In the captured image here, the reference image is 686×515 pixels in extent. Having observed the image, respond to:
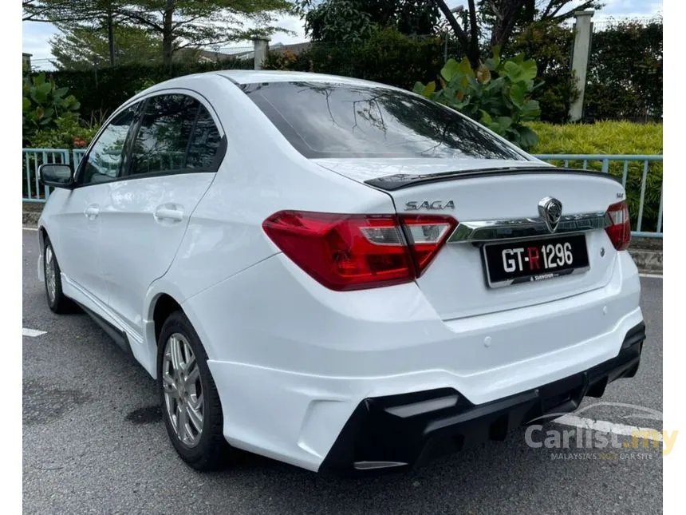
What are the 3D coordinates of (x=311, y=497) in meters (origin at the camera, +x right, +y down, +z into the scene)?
(-0.12, 0.91, 2.27)

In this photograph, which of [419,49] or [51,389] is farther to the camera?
[419,49]

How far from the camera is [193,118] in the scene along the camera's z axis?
2.67 meters

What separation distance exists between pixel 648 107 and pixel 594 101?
1.54 metres

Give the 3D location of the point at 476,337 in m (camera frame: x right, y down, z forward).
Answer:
(0.41, 0.25, 1.85)

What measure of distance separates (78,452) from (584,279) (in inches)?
88.4

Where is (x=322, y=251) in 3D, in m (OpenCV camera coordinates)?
(-0.06, -0.02, 1.76)

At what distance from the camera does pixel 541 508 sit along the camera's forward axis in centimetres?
221

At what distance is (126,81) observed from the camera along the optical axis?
18.8 meters

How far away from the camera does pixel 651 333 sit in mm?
4156

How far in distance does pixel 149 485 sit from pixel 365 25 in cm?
1556

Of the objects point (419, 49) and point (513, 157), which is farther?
point (419, 49)

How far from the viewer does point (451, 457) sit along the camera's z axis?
2.56 metres

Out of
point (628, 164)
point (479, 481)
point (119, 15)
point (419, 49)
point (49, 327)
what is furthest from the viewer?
point (119, 15)

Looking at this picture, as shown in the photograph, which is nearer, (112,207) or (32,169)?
(112,207)

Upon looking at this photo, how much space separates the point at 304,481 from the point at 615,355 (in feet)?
4.22

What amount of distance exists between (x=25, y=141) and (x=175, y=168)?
1029 centimetres

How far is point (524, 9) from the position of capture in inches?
712

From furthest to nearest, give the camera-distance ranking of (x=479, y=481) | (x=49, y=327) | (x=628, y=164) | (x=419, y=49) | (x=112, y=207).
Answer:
1. (x=419, y=49)
2. (x=628, y=164)
3. (x=49, y=327)
4. (x=112, y=207)
5. (x=479, y=481)

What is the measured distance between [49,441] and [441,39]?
46.6ft

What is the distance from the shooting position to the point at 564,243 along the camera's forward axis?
216 centimetres

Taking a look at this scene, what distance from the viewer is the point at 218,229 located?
213 cm

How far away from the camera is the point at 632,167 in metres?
6.45
